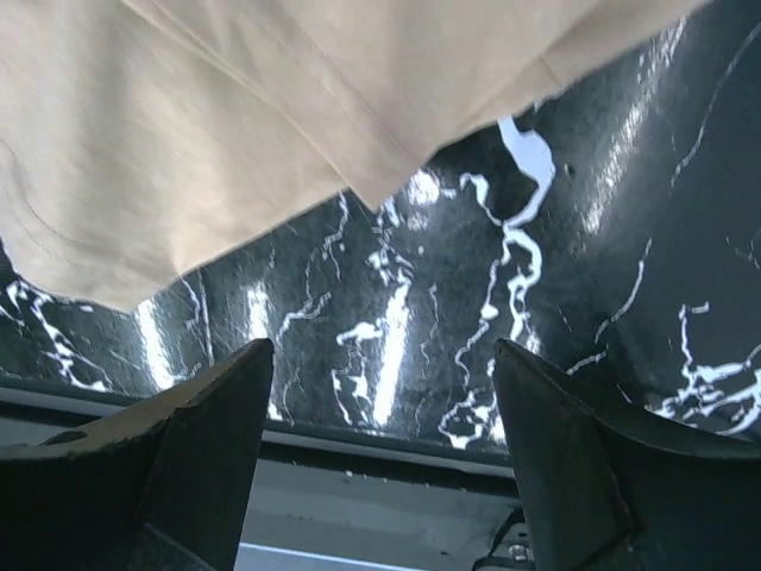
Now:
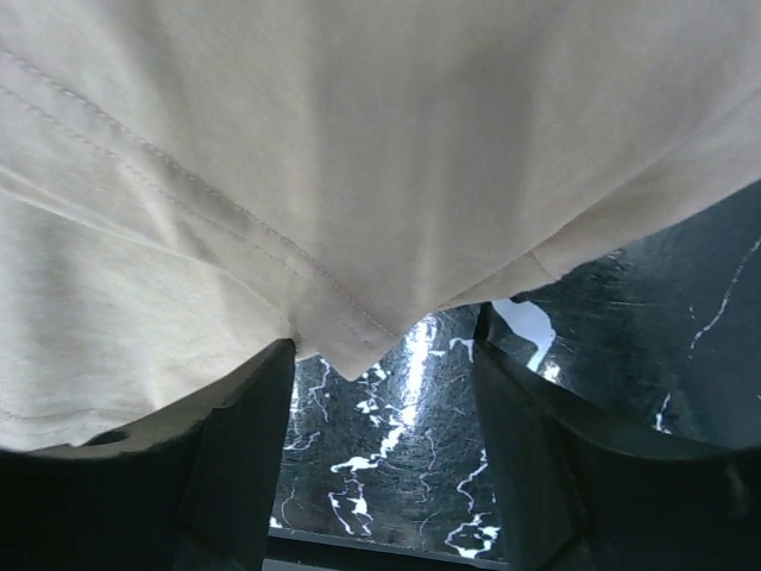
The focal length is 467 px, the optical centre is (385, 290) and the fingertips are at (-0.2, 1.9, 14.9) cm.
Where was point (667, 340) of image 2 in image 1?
[650, 174]
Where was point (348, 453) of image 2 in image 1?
[356, 319]
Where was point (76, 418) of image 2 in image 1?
[108, 259]
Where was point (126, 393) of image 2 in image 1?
[152, 245]
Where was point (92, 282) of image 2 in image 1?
[137, 100]
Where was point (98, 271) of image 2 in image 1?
[145, 88]
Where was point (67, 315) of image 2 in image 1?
[113, 132]
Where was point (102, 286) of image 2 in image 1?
[146, 107]
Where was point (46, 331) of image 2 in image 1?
[98, 142]
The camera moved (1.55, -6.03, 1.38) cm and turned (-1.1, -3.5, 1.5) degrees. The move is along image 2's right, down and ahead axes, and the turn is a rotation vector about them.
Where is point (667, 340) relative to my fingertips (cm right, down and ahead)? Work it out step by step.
Same point in image 1: (650, 174)
Lens distortion: small
With the camera's turn undone = (650, 174) rotated by (1.1, 3.5, -1.5) degrees = (687, 152)
Parallax in y = 152 - 340 = -188 px
Pixels from centre = 152 - 290 = -138 px
Depth = (focal length * move down - pixels from centre * move ahead) / parallax = (467 * (-6.03) - (-138) * 1.38) / (-188) = (-2816.01 - (-190.44)) / (-188) = -2625.57 / (-188) = 14.0 cm
Right of the camera = (x - centre x) * depth / focal length = (667 - 385) * 14.0 / 467 = 8.5 cm
Down from the camera = (y - centre y) * depth / focal length = (340 - 290) * 14.0 / 467 = 1.5 cm
Offset = (right, down, depth) - fingertips = (8.5, 1.5, 14.0) - (-0.2, 1.9, 14.9) = (8.7, -0.4, -0.9) cm
Between the fingers? no
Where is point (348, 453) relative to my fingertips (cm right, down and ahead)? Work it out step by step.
Same point in image 1: (356, 319)
Lens distortion: small
With the camera's turn undone = (356, 319) rotated by (1.1, 3.5, -1.5) degrees = (385, 310)
Parallax in y = 310 - 453 = -143 px
Pixels from centre = 310 - 290 = 20 px
Depth = (focal length * move down - pixels from centre * move ahead) / parallax = (467 * (-6.03) - 20 * 1.38) / (-143) = (-2816.01 - 27.6) / (-143) = -2843.61 / (-143) = 19.9 cm
Right of the camera = (x - centre x) * depth / focal length = (348 - 385) * 19.9 / 467 = -1.6 cm
Down from the camera = (y - centre y) * depth / focal length = (453 - 290) * 19.9 / 467 = 6.9 cm
Offset = (right, down, depth) - fingertips = (-1.6, 6.9, 19.9) - (-0.2, 1.9, 14.9) = (-1.4, 5.0, 5.0) cm
Between the fingers? no
